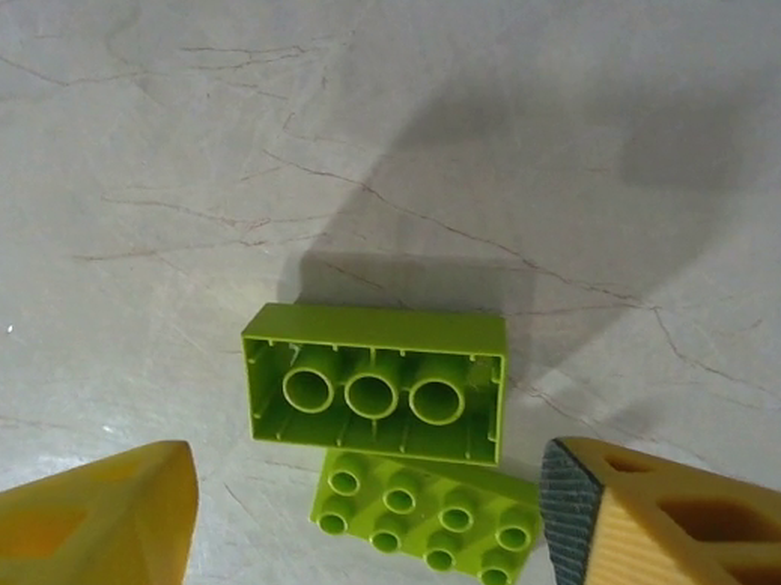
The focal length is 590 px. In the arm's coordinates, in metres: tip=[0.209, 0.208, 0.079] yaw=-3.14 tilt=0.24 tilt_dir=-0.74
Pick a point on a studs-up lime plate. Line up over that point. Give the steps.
Studs-up lime plate: pixel (431, 518)
Where the gripper would land: (406, 335)
Gap right in the picture ≈ 0.006 m
Gap up in the picture ≈ -0.062 m
Picture right, in the arm's axes = (cos(yaw), sin(yaw)) = (cos(-3.14), sin(-3.14)) = (-1.000, -0.002)
Picture up, in the arm's axes = (-sin(yaw), cos(yaw)) = (0.002, -1.000)
Move = gap right · picture right + gap up · picture up = 0.006 · (-1.000, -0.002) + (-0.062) · (0.002, -1.000) = (-0.006, 0.062) m
Target = tip + move = (0.209, 0.208) + (-0.006, 0.062) = (0.203, 0.270) m
Distance to move = √((-0.006)² + 0.062²) = 0.062 m
Lined up already (within 0.02 m)? 0.062 ≥ 0.02, so no
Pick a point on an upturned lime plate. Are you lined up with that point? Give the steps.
Upturned lime plate: pixel (375, 385)
Where the gripper would land: (406, 335)
Gap right in the picture ≈ -0.008 m
Gap up in the picture ≈ -0.016 m
Picture right, in the arm's axes = (cos(yaw), sin(yaw)) = (cos(-3.14), sin(-3.14)) = (-1.000, -0.002)
Picture up, in the arm's axes = (-sin(yaw), cos(yaw)) = (0.002, -1.000)
Move = gap right · picture right + gap up · picture up = -0.008 · (-1.000, -0.002) + (-0.016) · (0.002, -1.000) = (0.008, 0.016) m
Target = tip + move = (0.209, 0.208) + (0.008, 0.016) = (0.217, 0.224) m
Distance to move = √(0.008² + 0.016²) = 0.018 m
Lined up (within 0.02 m)? 0.018 < 0.02, so yes
